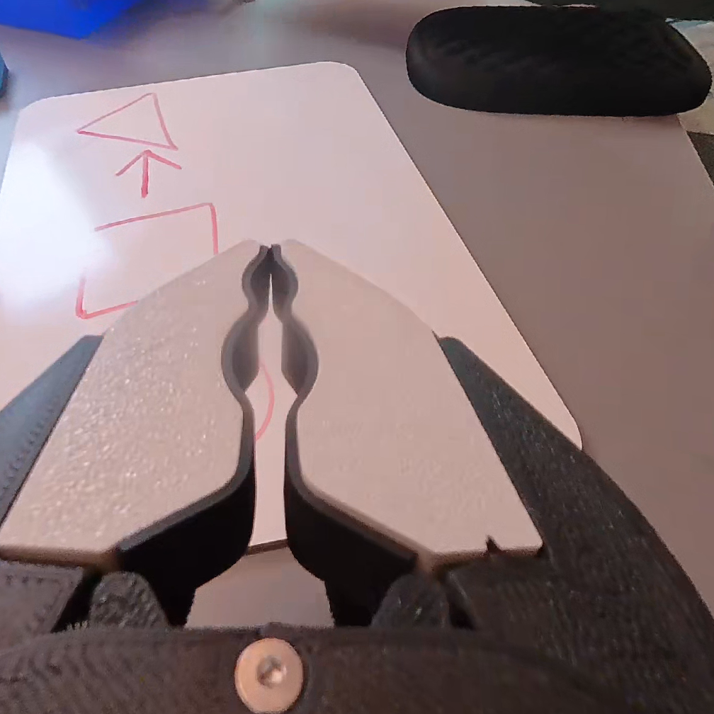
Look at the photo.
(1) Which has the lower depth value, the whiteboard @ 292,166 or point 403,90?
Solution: Comparing the whiteboard @ 292,166 and point 403,90, the smaller distance from the camera belongs to the whiteboard @ 292,166.
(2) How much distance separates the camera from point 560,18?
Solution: Measured from the camera, point 560,18 is 39.8 centimetres away.
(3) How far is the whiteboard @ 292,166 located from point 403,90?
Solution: The 3D distance between the whiteboard @ 292,166 and point 403,90 comes to 11.3 centimetres.
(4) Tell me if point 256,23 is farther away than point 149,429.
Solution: Yes.
